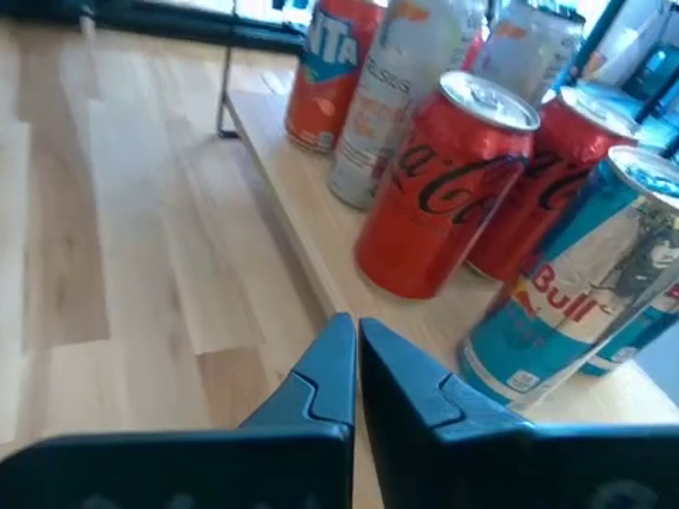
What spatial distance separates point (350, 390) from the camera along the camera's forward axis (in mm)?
69

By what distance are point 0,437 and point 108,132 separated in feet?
0.910

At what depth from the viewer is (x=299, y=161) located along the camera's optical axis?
37.4 centimetres

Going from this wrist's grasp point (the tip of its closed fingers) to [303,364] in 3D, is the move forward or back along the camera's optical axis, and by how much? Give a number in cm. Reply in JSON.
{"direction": "back", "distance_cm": 3.2}

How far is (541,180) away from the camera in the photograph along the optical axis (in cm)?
27.6

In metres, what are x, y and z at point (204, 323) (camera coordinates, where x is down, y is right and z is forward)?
(0.043, -0.086, 0.287)

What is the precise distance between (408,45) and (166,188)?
0.715ft

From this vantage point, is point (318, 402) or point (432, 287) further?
point (432, 287)

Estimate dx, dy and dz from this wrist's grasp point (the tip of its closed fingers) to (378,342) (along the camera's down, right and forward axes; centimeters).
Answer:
(-0.2, 0.1, -2.2)

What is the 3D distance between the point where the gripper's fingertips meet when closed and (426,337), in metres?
0.178

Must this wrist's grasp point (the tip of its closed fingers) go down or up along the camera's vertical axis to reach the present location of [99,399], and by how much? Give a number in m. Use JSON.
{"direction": "down", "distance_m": 0.056}

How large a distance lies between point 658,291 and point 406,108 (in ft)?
0.555

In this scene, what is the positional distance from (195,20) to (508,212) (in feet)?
1.697

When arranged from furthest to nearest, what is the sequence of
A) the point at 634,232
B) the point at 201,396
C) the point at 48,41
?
1. the point at 48,41
2. the point at 201,396
3. the point at 634,232

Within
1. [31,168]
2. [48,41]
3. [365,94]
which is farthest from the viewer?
[48,41]

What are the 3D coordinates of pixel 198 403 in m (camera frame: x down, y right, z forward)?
(0.082, -0.077, 0.249)

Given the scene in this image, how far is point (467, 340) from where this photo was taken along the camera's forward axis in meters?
0.262

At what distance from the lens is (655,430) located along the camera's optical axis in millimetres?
37

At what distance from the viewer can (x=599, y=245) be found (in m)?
0.189

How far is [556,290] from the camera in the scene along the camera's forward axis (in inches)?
8.00

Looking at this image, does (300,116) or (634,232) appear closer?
(634,232)

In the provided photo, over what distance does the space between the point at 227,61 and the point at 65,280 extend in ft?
0.797

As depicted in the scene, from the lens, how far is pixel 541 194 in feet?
0.918

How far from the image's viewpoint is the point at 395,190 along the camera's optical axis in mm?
250

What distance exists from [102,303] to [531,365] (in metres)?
0.243

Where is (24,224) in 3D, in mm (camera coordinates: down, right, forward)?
(-20, -211, 297)
